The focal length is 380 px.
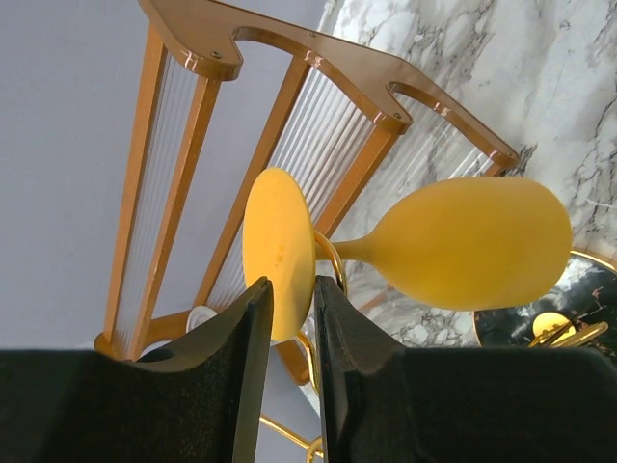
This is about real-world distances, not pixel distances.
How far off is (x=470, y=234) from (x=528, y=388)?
16.8 centimetres

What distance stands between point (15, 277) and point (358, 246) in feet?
1.85

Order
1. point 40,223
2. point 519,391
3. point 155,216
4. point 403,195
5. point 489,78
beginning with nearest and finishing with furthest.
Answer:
point 519,391, point 155,216, point 489,78, point 403,195, point 40,223

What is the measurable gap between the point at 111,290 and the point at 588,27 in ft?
1.87

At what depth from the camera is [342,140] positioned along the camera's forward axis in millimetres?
541

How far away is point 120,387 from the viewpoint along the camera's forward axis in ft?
0.13

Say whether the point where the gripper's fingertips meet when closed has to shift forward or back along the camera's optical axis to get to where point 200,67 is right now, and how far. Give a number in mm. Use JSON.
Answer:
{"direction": "forward", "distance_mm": 62}

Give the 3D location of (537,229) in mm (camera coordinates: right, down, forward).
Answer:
(120, -4, 199)

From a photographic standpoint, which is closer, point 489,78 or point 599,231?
point 599,231

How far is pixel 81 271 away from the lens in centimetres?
59.5

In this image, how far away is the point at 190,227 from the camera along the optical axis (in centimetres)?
66.6

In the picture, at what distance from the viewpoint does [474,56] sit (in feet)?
1.27

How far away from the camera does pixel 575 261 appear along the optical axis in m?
0.33

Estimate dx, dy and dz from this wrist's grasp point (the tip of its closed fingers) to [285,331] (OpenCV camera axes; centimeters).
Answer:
(-0.4, 2.2, 1.1)

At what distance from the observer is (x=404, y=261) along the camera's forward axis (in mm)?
192

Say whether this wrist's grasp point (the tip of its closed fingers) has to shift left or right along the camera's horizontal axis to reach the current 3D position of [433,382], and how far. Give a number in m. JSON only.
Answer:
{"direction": "right", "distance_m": 0.017}

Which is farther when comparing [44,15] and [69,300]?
[69,300]

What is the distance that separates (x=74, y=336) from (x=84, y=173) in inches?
13.15

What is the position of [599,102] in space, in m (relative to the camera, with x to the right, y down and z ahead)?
(0.243, -0.113, 0.316)

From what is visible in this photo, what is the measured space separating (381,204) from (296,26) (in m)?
0.24

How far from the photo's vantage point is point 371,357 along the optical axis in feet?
0.23

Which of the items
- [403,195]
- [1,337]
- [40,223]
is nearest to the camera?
[403,195]

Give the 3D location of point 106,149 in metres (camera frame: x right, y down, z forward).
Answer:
(-0.274, -0.116, 0.499)

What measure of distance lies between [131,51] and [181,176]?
281 millimetres

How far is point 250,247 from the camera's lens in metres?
0.19

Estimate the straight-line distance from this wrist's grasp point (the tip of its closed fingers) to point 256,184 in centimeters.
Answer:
5.5

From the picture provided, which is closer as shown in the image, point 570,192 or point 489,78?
point 570,192
